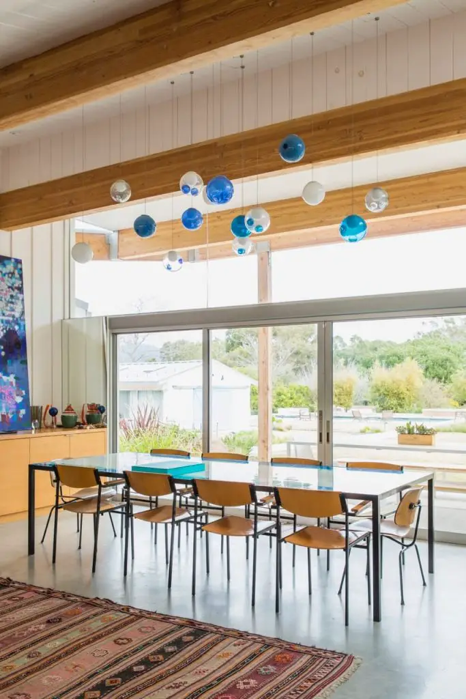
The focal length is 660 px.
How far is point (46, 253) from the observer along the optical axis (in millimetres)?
8703

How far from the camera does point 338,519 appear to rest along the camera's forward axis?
6.30 metres

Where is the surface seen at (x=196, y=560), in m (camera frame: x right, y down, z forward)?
(-0.31, 1.82, 5.72)

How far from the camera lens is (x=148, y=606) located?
449 centimetres

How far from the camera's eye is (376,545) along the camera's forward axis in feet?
13.8

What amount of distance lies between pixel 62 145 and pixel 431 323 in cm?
419

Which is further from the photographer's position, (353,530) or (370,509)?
(370,509)

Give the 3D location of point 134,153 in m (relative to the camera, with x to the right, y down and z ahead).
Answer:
(-0.93, -1.84, 6.25)

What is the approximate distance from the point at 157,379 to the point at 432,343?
12.0 feet

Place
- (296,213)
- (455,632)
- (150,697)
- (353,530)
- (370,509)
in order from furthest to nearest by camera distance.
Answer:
(296,213)
(370,509)
(353,530)
(455,632)
(150,697)

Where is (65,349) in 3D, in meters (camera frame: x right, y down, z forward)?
(-2.26, 0.00, 8.95)

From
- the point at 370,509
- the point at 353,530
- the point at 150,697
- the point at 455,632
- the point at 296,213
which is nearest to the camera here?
the point at 150,697

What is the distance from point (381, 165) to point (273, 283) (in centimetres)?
219

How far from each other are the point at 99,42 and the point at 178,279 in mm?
4276

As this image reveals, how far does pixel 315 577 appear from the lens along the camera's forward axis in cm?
522

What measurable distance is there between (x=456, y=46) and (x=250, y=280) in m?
4.23

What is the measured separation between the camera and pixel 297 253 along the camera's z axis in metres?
8.05

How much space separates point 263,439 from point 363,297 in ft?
6.98

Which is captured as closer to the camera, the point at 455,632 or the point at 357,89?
the point at 455,632

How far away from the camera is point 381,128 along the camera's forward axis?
4883 millimetres

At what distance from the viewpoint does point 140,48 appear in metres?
4.52

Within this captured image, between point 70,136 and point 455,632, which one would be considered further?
point 70,136

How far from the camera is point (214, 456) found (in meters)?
6.75
